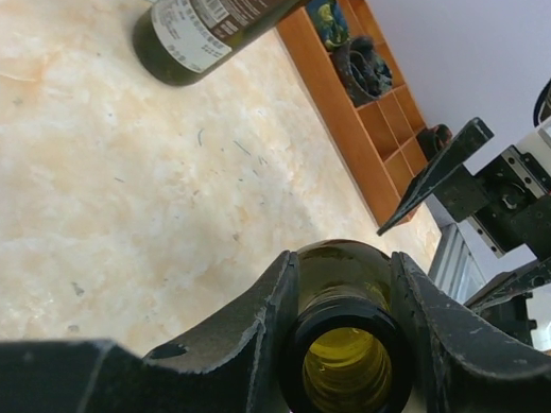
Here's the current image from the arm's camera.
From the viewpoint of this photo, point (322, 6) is 60.4 cm away.
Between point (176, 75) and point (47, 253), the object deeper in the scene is point (176, 75).
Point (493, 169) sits 36.4 cm from the camera.
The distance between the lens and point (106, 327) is 33.2 cm.
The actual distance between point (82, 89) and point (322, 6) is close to 35.4 cm.
